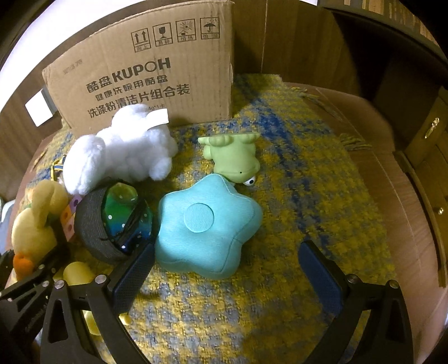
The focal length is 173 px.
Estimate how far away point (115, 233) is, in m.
0.084
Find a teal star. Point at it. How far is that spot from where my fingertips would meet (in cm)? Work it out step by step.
Where the fingertips would meet: pixel (227, 240), depth ≈ 12.9 cm
Teal star: pixel (207, 227), depth ≈ 11.1 cm
Forward = object depth - fingertip depth = 11.1 - 12.9 = -1.8 cm
Right of the fingertips ≈ -1.3 cm
Down from the fingertips ≈ -1.4 cm
Distance = √(forward² + right² + down²) = √((-1.8)² + (-1.3)² + (-1.4)²) = 2.6 cm
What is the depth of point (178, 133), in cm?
19.2
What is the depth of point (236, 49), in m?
0.243
